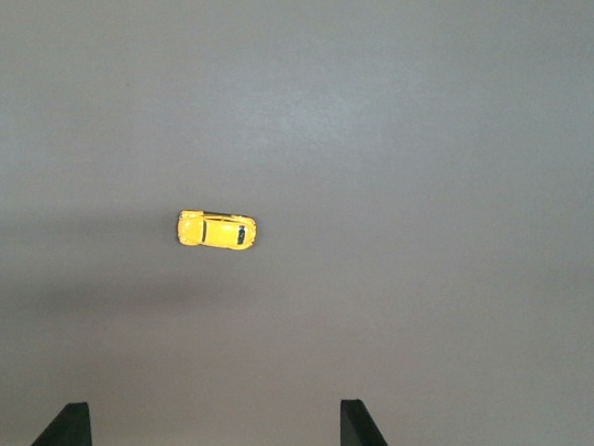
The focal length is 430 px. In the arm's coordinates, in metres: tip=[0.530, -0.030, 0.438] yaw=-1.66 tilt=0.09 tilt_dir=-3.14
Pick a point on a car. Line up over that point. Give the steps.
Car: pixel (212, 229)
Spot straight below the gripper: (231, 233)
Gap right in the image ≈ -0.025 m
Gap up in the image ≈ 0.007 m
Image right, in the arm's axes = (cos(yaw), sin(yaw)) = (cos(-1.66), sin(-1.66)) = (-0.089, -0.996)
Image up, in the arm's axes = (-sin(yaw), cos(yaw)) = (0.996, -0.089)
Move = gap right × image right + gap up × image up = -0.025 × (-0.089, -0.996) + 0.007 × (0.996, -0.089) = (0.009, 0.024) m
Target = tip + move = (0.530, -0.030) + (0.009, 0.024) = (0.539, -0.006) m
Length of the move = √(0.009² + 0.024²) = 0.026 m
Lined up before moving (within 0.02 m)? 0.026 ≥ 0.02, so no
